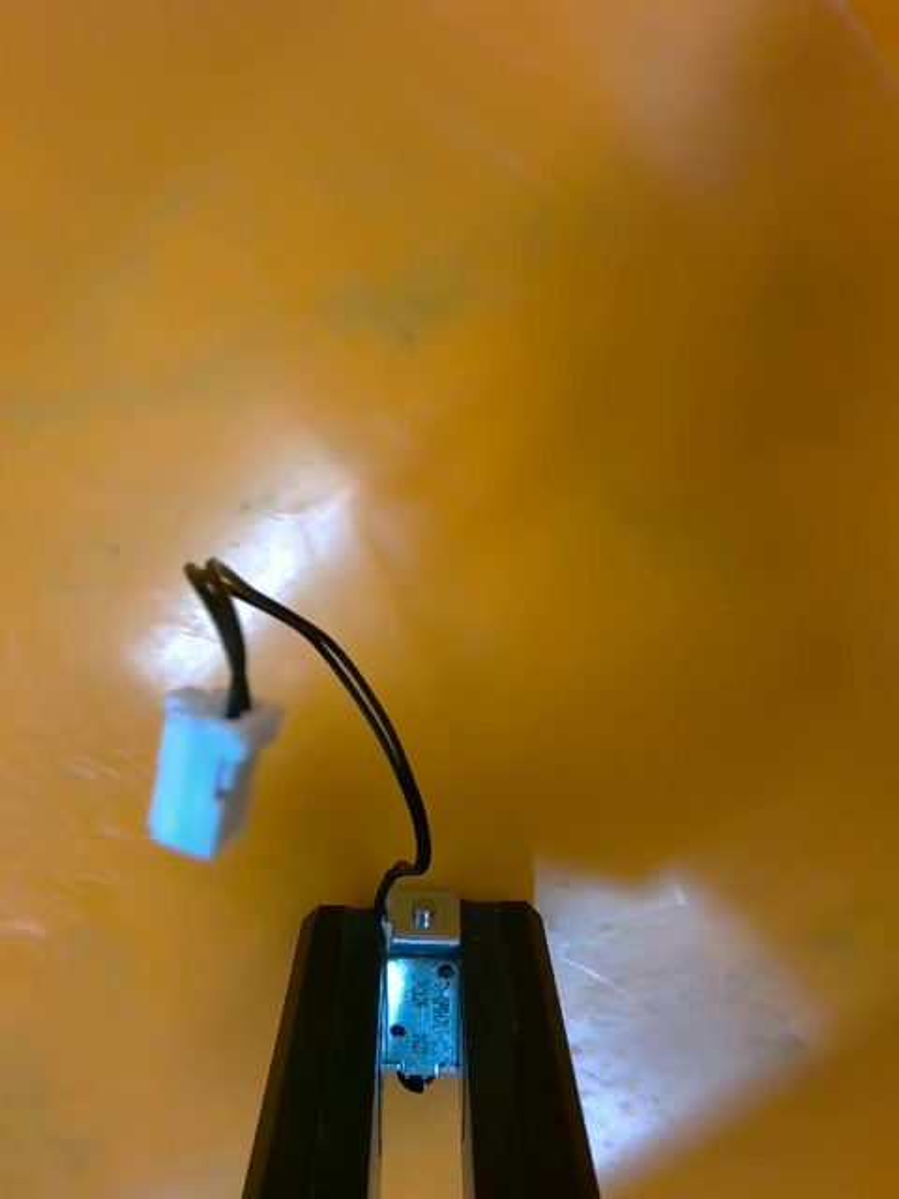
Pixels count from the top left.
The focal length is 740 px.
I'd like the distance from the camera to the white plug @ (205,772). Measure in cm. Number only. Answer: 10.0
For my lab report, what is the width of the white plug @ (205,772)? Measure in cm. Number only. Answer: 1.3
